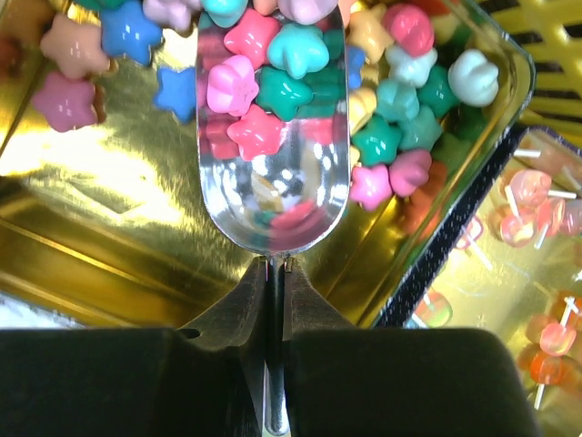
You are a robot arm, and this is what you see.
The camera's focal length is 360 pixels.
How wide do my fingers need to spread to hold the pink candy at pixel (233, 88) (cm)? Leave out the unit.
1.9

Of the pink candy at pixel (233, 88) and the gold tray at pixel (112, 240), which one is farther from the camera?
gold tray

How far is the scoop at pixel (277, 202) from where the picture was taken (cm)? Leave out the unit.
14.1

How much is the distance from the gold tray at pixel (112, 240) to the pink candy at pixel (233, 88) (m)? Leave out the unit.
0.093

